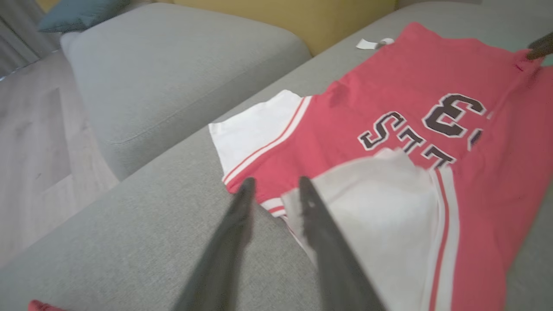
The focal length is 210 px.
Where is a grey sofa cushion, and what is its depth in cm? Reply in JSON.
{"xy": [112, 262], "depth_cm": 20.0}
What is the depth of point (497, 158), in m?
0.17
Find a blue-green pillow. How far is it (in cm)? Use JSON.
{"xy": [75, 14], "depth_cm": 97.3}
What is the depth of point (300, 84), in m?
0.34
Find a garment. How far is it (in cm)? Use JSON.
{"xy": [444, 98], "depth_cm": 23.9}
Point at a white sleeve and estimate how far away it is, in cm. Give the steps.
Pixel: (240, 135)
Edges: (216, 150), (293, 115)
Span in pixels = √((293 - 216)² + (150 - 115)²) = 85 px
Actual span ≈ 10.9 cm
Distance = focal length × actual span / span in pixels = 210 × 10.9 / 85 = 26.9 cm
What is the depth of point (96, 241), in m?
0.22
